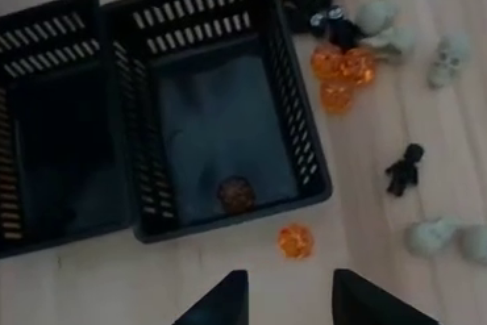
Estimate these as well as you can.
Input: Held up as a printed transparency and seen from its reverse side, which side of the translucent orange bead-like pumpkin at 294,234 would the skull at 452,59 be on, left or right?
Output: left
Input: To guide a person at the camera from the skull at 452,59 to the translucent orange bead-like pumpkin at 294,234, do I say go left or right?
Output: left
